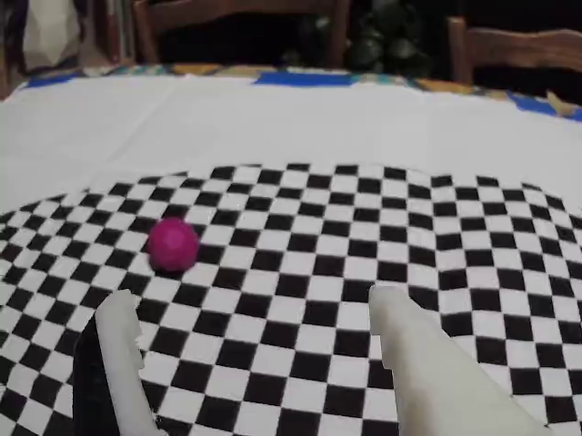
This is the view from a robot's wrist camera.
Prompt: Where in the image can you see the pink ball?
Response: (x=172, y=242)

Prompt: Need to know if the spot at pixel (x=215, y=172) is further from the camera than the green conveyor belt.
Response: I can't tell, because I don't see any green conveyor belt.

